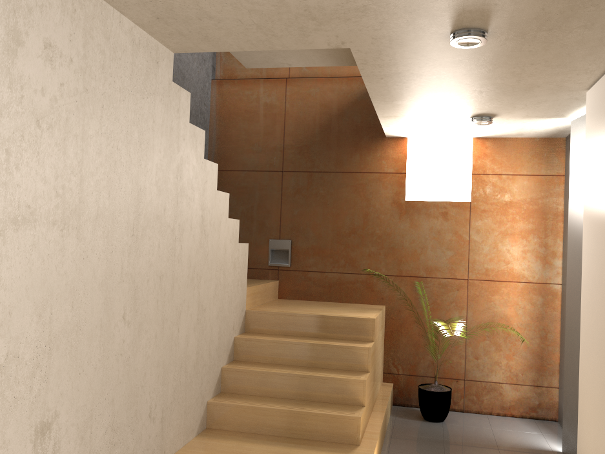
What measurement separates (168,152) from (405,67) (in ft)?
4.72

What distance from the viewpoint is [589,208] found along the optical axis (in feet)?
11.2

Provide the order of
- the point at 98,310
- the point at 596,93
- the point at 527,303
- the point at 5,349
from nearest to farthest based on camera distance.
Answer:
the point at 5,349 < the point at 98,310 < the point at 596,93 < the point at 527,303

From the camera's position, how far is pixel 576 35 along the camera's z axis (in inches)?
106

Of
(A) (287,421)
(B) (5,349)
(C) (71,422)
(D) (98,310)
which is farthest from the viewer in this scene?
(A) (287,421)

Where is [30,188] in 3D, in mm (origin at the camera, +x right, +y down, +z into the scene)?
(-1004, -140, 2128)

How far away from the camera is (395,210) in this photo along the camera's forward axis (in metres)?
5.41

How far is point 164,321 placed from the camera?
324 cm

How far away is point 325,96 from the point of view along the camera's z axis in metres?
5.59

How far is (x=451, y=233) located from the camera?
5.29 m

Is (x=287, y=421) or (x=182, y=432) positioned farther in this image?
(x=287, y=421)

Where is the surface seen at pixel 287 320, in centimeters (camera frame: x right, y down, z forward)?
(-12, 75, 457)

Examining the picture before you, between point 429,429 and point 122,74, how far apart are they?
362cm

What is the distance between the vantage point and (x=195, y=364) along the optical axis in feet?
12.1

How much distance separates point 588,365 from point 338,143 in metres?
3.06

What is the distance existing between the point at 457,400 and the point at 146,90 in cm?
392

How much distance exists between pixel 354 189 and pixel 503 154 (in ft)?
4.61

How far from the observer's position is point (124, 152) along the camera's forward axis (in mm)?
2763

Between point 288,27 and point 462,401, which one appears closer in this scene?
point 288,27

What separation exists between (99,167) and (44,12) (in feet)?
2.21

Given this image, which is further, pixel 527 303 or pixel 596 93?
pixel 527 303

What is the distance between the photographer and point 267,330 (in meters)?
4.61

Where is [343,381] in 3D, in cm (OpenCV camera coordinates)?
(28, 107, 396)
